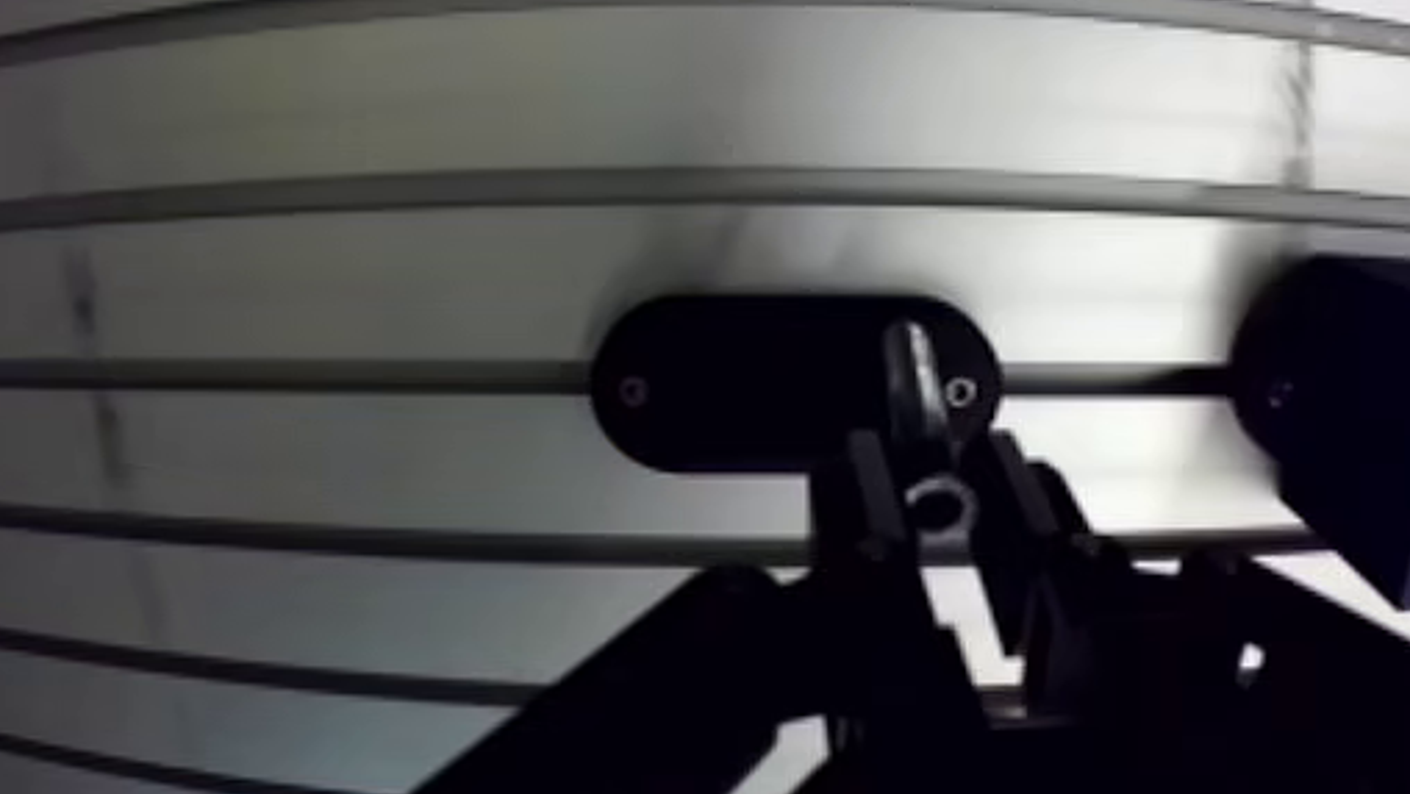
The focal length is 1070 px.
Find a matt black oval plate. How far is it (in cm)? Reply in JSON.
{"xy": [739, 376], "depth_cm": 25.8}
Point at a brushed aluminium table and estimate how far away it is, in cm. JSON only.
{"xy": [406, 90], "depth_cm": 25.5}
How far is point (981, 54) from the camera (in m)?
0.251
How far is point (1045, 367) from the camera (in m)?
0.281
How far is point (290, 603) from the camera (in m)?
0.299
